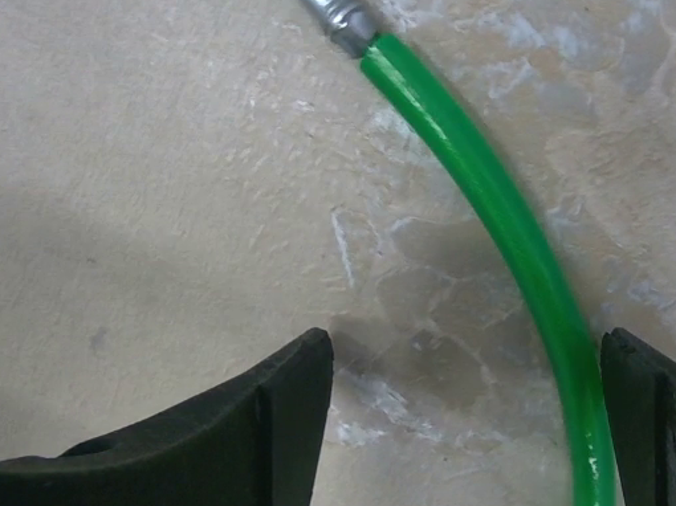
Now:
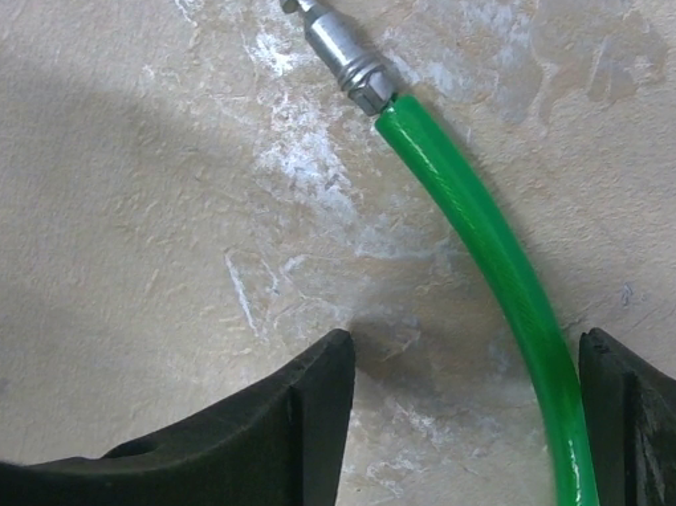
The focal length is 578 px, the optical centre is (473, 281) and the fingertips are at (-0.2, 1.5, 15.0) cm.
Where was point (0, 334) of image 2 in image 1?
[102, 283]
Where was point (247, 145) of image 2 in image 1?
[363, 102]
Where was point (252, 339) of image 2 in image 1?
[351, 301]
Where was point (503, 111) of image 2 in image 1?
[626, 80]
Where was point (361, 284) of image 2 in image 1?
[466, 249]
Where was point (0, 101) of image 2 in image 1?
[121, 48]
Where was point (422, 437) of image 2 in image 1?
[514, 409]
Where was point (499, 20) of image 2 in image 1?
out of view
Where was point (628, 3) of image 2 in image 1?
out of view
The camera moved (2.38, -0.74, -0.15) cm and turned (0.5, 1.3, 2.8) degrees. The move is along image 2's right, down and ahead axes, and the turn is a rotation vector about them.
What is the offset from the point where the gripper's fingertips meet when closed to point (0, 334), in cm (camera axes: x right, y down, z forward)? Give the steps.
Same point in image 1: (102, 283)
Lens distortion: small
Without the rotation = (102, 283) rotated by (-0.5, -1.3, -2.8) degrees = (84, 307)
Parallax in x = 84 - 0 = 84 px
Pixels from centre = 84 - 473 = -389 px
Depth = (focal length × move right - pixels from centre × move ahead) / parallax = (578 × 2.38 - (-389) × (-0.15)) / 84 = (1375.64 - 58.35) / 84 = 1317.29 / 84 = 15.7 cm
Right of the camera ≈ -13.1 cm
Down from the camera ≈ 1.5 cm
Offset = (right, down, depth) - fingertips = (-13.1, 1.5, 15.7) - (-0.2, 1.5, 15.0) = (-12.9, 0.0, 0.7) cm
Between the fingers? no
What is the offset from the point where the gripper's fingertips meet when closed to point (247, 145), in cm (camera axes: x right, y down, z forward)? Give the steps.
Same point in image 1: (363, 102)
Lens distortion: small
Without the rotation = (363, 102) rotated by (-0.5, -1.3, -2.8) degrees = (341, 113)
Parallax in x = 341 - 247 = 94 px
Pixels from centre = 341 - 473 = -132 px
Depth = (focal length × move right - pixels from centre × move ahead) / parallax = (578 × 2.38 - (-132) × (-0.15)) / 94 = (1375.64 - 19.8) / 94 = 1355.84 / 94 = 14.4 cm
Right of the camera = (x - centre x) × depth / focal length = (247 - 473) × 14.4 / 578 = -5.6 cm
Down from the camera = (y - centre y) × depth / focal length = (145 - 281) × 14.4 / 578 = -3.4 cm
Offset = (right, down, depth) - fingertips = (-5.6, -3.4, 14.4) - (-0.2, 1.5, 15.0) = (-5.4, -4.9, -0.6) cm
Between the fingers? no
